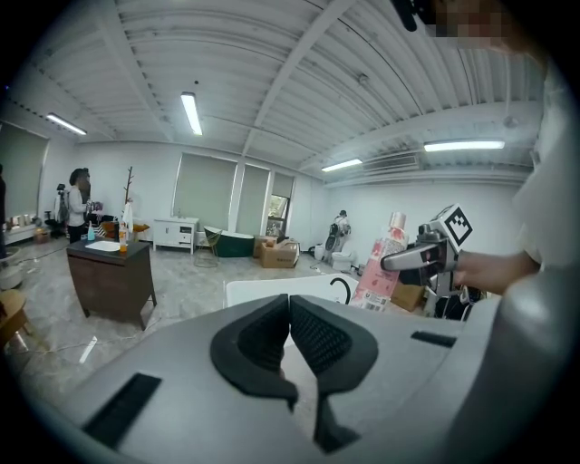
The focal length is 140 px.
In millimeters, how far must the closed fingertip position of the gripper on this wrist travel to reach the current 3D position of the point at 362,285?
159

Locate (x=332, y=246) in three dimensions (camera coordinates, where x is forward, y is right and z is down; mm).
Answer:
(4017, 1274, 464)

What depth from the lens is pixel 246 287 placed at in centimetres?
121.2

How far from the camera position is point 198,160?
10.341ft

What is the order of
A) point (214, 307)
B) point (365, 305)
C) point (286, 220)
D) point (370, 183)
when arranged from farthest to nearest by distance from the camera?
point (286, 220), point (370, 183), point (214, 307), point (365, 305)

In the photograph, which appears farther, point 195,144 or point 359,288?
point 195,144

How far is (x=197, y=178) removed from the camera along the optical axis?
3.239 meters

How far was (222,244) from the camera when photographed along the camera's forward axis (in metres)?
3.133

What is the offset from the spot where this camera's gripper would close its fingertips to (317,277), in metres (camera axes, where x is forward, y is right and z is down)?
(1.530, 0.337, 0.536)

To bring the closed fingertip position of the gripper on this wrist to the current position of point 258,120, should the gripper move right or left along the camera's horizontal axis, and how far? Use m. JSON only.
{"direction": "left", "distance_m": 0.530}

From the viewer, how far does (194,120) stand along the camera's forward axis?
1.596m

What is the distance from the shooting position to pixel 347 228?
4.025 m

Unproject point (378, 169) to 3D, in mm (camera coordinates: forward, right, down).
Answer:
(2801, 2132, -1495)

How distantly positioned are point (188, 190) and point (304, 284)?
3.829 metres

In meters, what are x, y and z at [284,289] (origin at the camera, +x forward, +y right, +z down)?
(1.381, -0.063, 0.625)

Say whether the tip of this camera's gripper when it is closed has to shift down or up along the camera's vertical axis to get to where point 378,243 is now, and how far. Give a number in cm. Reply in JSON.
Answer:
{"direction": "up", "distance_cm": 3.1}

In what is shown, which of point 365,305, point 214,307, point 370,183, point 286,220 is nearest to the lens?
point 365,305

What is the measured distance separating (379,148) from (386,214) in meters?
1.706

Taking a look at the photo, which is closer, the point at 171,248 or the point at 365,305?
the point at 365,305

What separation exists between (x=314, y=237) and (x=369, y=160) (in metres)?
3.275

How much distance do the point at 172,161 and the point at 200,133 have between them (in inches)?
61.45

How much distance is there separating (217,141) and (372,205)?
4634 mm

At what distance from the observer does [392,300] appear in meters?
2.079

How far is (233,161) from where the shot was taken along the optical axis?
11.937 ft

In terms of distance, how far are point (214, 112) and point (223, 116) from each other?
0.187 m

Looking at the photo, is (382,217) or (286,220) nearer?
(382,217)

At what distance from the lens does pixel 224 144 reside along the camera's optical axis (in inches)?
122.43
